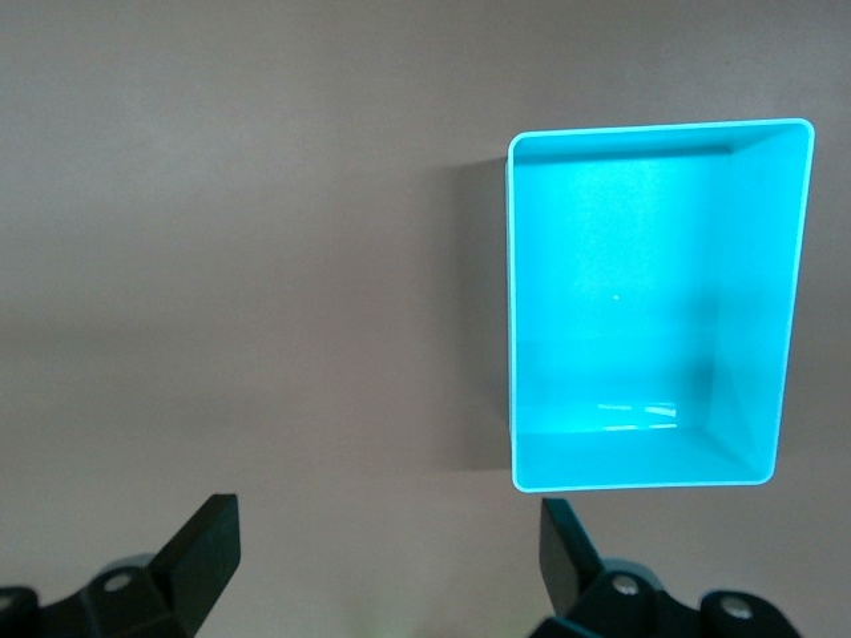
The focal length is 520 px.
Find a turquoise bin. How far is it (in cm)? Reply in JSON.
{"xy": [654, 235], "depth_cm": 52.2}
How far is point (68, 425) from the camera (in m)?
0.589
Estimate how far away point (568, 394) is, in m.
0.564
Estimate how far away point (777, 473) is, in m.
0.576
